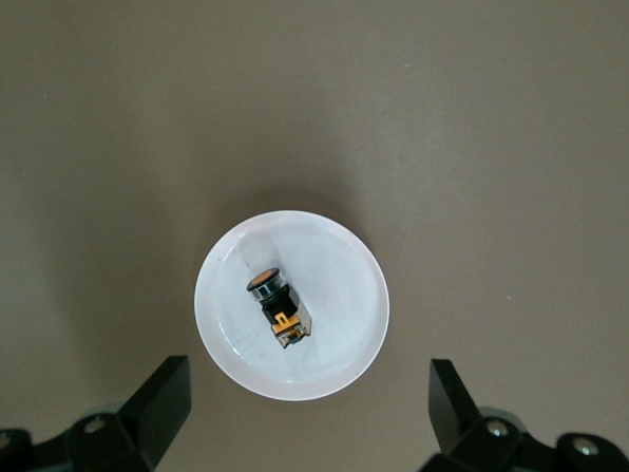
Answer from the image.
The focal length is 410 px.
The plate at (x=336, y=277), left or right of the fingertips, and how much? In cm, please.
Looks like 0.9 centimetres to the right.
Project the fingertip-to-plate at (x=336, y=277) vector onto the approach axis: how long is it? In cm, please.
Roughly 22.7 centimetres.
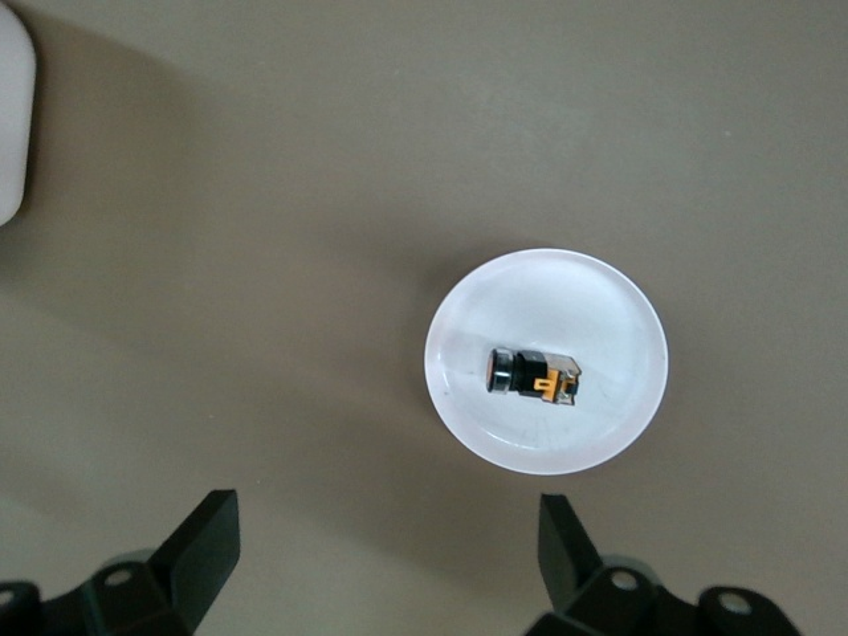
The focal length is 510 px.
The plate at (x=549, y=301), left or right of the fingertips, and how much? In cm, please.
Looks like 10.8 centimetres to the right.
Project the fingertip-to-plate at (x=549, y=301) vector onto the approach axis: how long is it? In cm, please.
Roughly 24.0 centimetres.
